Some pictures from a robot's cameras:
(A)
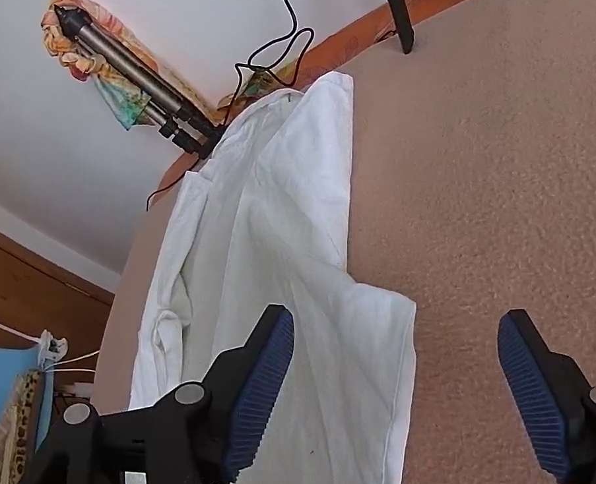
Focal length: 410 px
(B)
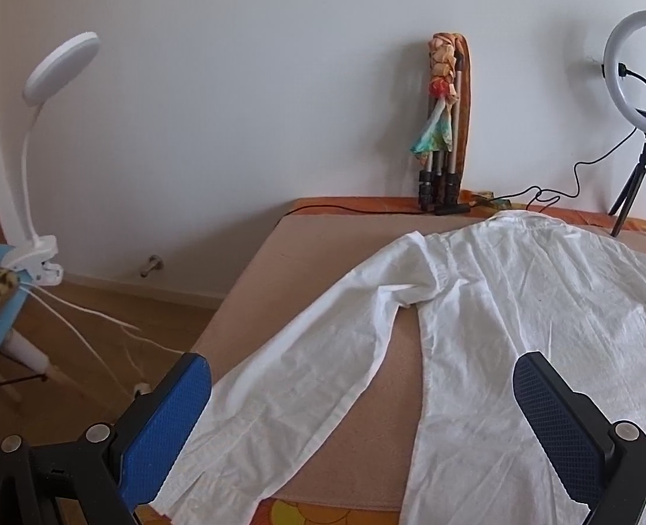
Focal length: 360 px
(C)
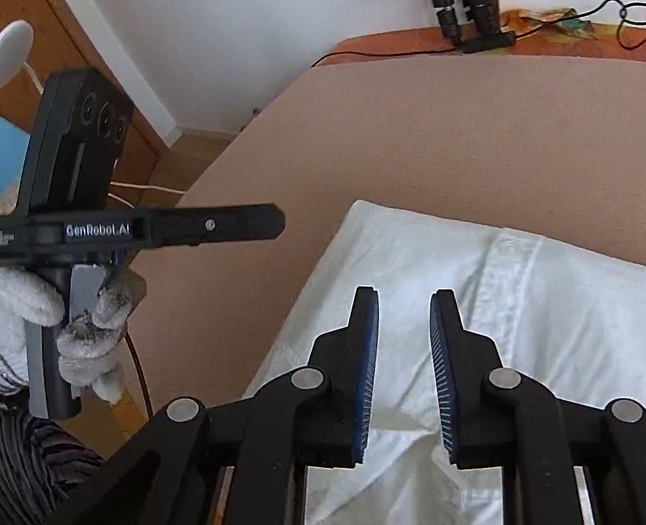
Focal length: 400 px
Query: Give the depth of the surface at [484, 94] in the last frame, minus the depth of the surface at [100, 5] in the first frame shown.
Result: -103 millimetres
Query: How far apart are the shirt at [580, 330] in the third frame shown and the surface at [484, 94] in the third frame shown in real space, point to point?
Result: 264 millimetres
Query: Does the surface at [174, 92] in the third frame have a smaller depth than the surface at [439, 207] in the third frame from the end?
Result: no
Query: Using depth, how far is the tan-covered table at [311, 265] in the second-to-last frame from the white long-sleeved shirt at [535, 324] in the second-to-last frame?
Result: 305 millimetres
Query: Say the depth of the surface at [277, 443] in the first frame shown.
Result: 198 millimetres
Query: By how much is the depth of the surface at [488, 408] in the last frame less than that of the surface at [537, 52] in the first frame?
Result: 104 millimetres
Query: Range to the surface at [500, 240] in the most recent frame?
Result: 215 millimetres
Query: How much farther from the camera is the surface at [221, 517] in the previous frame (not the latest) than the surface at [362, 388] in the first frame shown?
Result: 54 millimetres
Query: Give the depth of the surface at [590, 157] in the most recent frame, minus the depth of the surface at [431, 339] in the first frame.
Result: 83 millimetres
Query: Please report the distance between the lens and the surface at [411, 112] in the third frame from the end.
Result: 240 millimetres
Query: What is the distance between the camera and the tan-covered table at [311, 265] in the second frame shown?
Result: 510 millimetres
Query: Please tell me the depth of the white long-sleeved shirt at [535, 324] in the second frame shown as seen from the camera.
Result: 348 millimetres
